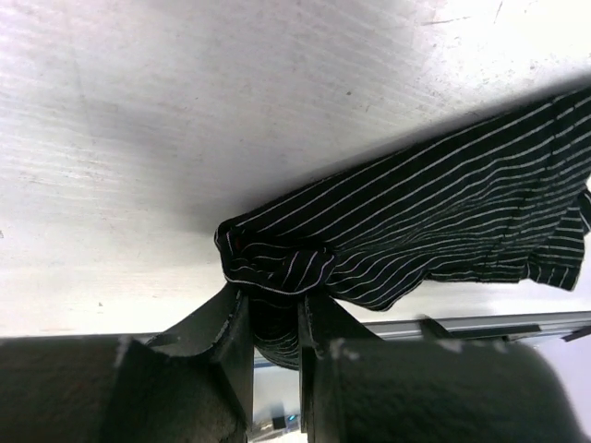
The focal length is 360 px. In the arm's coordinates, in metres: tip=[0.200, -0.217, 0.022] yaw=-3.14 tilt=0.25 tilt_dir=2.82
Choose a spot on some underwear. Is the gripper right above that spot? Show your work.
Underwear: at (416, 221)
Going straight down, the gripper lands at: (281, 267)
Offset right in the picture ≈ 0.051 m
Offset up in the picture ≈ 0.023 m
Picture right, in the arm's axes = (cos(yaw), sin(yaw)) = (cos(-3.14), sin(-3.14)) = (-1.000, -0.002)
Picture up, in the arm's axes = (-sin(yaw), cos(yaw)) = (0.002, -1.000)
Move = offset right × picture right + offset up × picture up = 0.051 × (-1.000, -0.002) + 0.023 × (0.002, -1.000) = (-0.051, -0.023) m
Goal = tip + move = (0.200, -0.217) + (-0.051, -0.023) = (0.149, -0.240) m
Length of the move = √((-0.051)² + (-0.023)²) = 0.056 m
Lined up (within 0.02 m)? 0.056 ≥ 0.02, so no
